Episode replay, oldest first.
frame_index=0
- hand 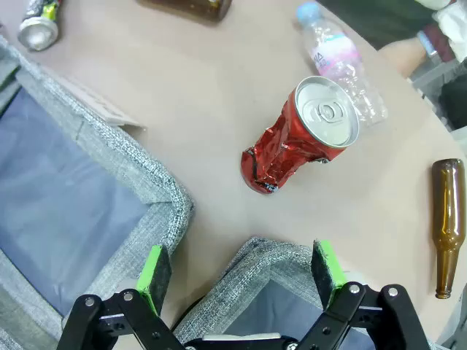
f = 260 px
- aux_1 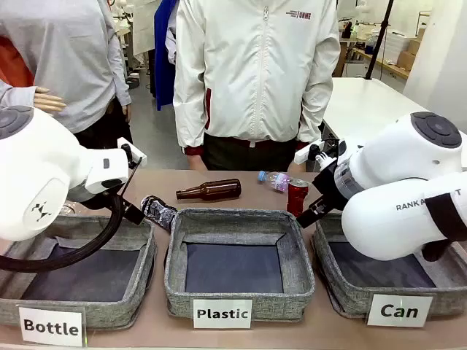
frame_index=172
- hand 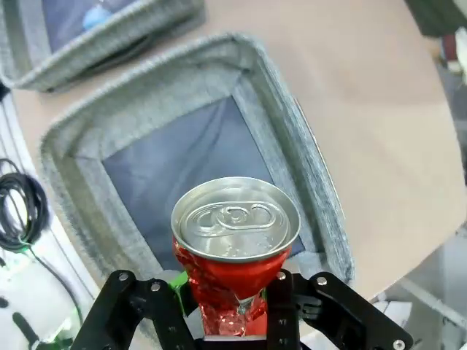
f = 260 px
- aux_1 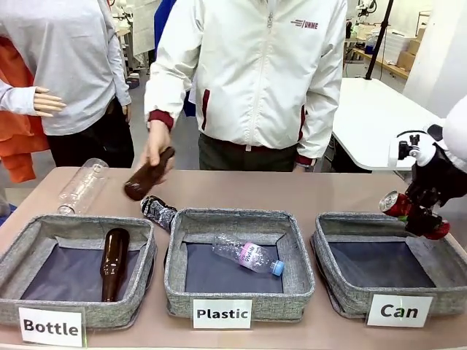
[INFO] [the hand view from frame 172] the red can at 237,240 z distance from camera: 10.5 centimeters
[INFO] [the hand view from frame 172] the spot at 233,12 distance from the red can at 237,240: 27.9 centimeters
